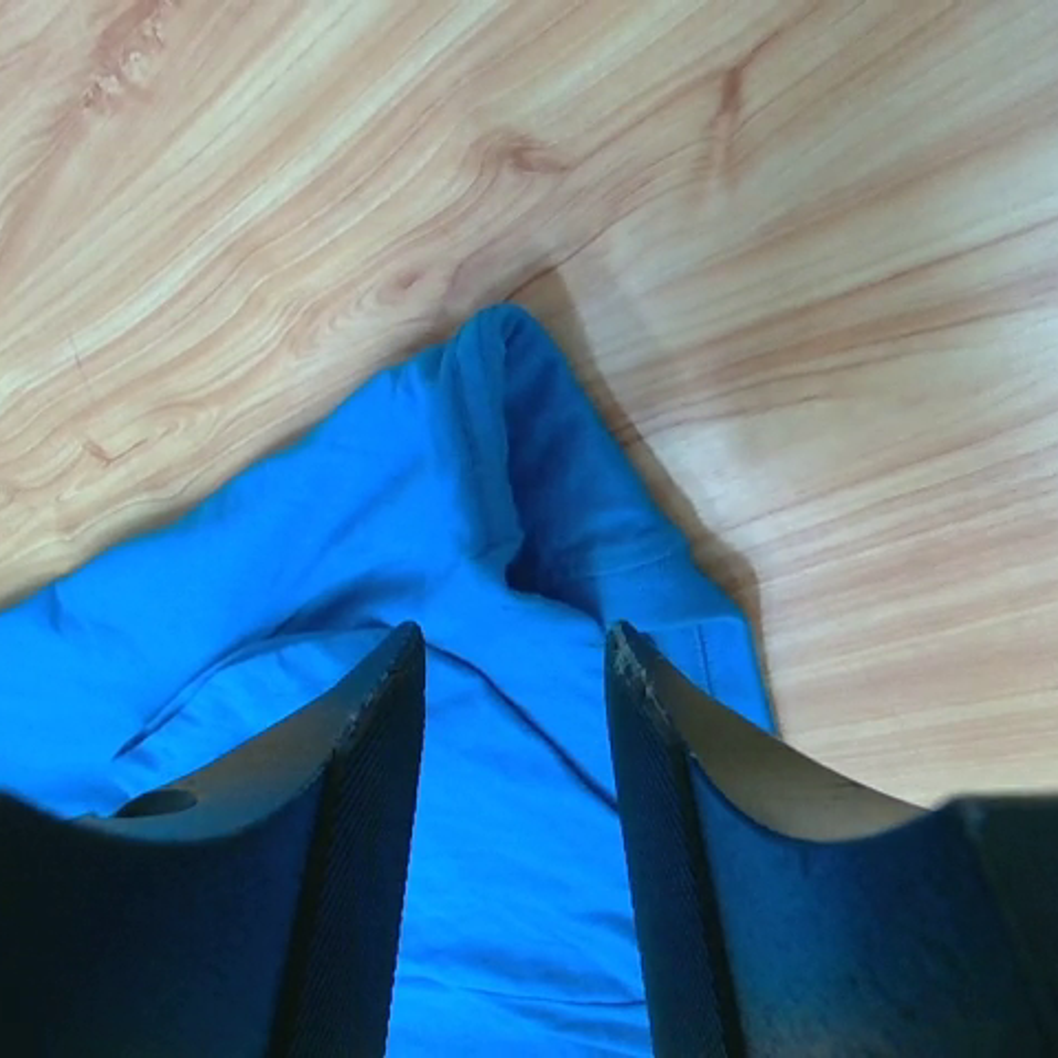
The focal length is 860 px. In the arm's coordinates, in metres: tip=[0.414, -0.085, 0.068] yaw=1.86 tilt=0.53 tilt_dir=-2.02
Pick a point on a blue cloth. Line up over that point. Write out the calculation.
Blue cloth: pixel (466, 501)
Going straight down, the gripper lands at: (596, 528)
Gap right in the image ≈ -0.028 m
Gap up in the image ≈ 0.003 m
Image right, in the arm's axes = (cos(yaw), sin(yaw)) = (cos(1.86), sin(1.86)) = (-0.285, 0.958)
Image up, in the arm's axes = (-sin(yaw), cos(yaw)) = (-0.958, -0.285)
Move = gap right · image right + gap up · image up = -0.028 · (-0.285, 0.958) + 0.003 · (-0.958, -0.285) = (0.005, -0.028) m
Goal = tip + move = (0.414, -0.085) + (0.005, -0.028) = (0.419, -0.113) m
Distance to move = √(0.005² + (-0.028)²) = 0.028 m
Already lined up (within 0.02 m)? 0.028 ≥ 0.02, so no
